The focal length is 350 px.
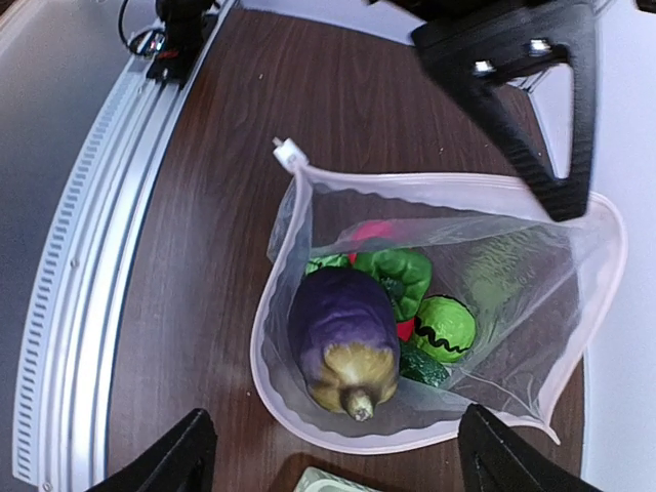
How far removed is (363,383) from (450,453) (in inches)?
13.11

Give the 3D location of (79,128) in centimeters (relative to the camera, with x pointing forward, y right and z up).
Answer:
(39.2, -36.8, 16.7)

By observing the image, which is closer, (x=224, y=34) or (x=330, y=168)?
(x=330, y=168)

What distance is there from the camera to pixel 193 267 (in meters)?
0.377

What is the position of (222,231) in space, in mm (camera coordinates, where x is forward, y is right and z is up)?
(401, -131, 15)

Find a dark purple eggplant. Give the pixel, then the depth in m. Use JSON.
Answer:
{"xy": [343, 333], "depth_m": 0.159}

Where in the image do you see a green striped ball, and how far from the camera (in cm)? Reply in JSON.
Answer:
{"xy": [446, 328], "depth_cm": 34.0}

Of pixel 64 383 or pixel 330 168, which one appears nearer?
pixel 64 383

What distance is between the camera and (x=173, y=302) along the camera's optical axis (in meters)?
0.357

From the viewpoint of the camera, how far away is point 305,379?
159 mm

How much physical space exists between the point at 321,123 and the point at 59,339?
454 mm

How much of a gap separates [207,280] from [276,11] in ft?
1.788

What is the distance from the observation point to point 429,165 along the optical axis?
0.520m

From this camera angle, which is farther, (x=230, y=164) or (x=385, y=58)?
(x=385, y=58)

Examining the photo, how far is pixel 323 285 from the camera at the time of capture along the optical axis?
193mm

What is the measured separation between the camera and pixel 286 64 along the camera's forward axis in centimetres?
52.7

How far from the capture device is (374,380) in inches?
5.77

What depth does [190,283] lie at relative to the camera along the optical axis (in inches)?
14.54

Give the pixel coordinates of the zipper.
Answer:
(269, 400)

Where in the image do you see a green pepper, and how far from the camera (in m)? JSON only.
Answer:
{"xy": [400, 275], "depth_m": 0.269}

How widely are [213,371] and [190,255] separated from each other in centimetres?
13.4
